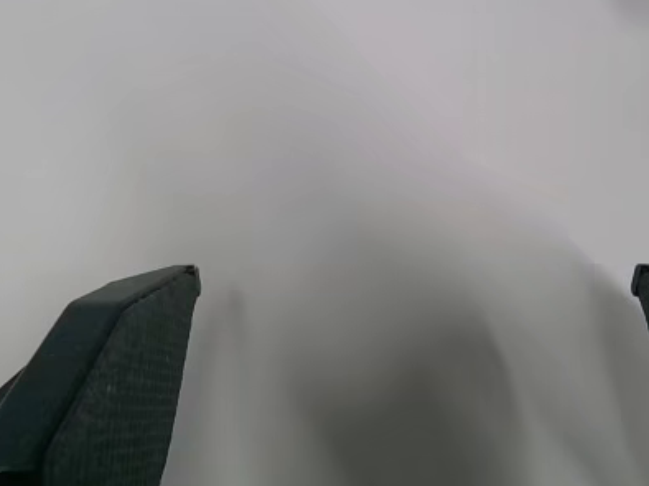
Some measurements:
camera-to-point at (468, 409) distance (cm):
11
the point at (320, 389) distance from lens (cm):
11
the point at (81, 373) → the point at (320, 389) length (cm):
6
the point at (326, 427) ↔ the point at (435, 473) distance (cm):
2
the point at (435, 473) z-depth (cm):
11
